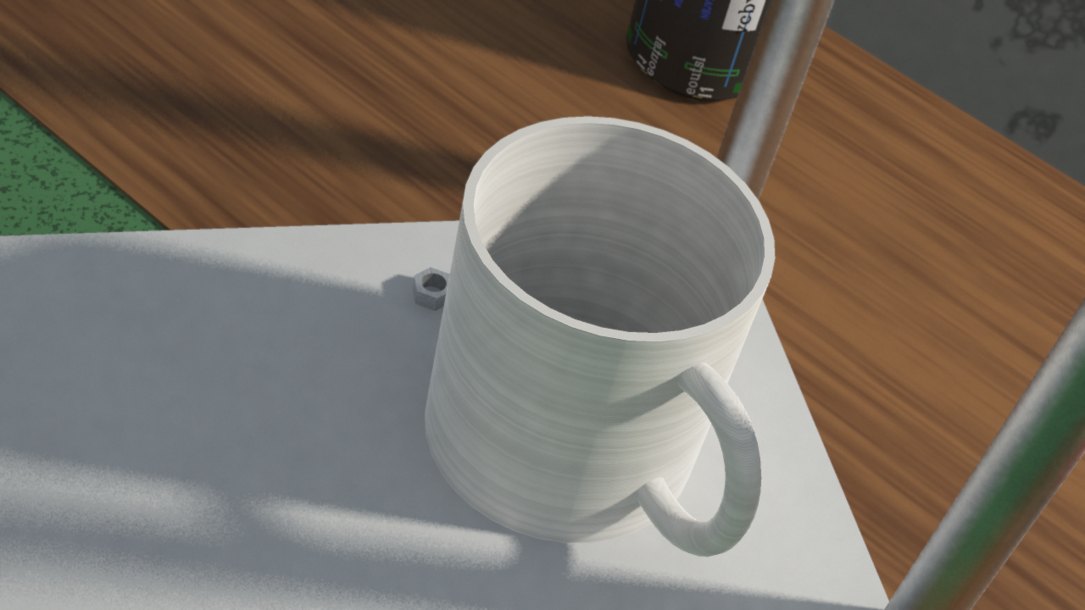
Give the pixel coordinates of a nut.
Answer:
[430,280]

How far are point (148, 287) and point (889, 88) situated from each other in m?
0.35

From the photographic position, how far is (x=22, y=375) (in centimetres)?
46.6

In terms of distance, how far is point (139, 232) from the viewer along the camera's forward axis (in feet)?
1.69

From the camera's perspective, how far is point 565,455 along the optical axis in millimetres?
427

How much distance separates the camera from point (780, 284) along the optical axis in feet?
1.88

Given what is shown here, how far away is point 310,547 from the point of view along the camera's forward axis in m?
0.44

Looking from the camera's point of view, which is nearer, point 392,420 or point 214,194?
point 392,420

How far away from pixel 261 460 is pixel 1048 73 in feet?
2.12

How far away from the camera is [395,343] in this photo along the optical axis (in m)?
0.50

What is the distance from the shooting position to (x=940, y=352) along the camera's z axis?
562 mm

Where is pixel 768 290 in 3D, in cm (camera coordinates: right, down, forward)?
(8.6, -0.6, 56.9)

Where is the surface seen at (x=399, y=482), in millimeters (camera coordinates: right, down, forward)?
(-45, 55, 463)

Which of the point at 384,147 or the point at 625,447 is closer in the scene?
the point at 625,447

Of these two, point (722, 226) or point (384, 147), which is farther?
point (384, 147)

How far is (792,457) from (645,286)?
7.6 centimetres

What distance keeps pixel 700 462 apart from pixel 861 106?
0.24m

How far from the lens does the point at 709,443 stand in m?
0.49
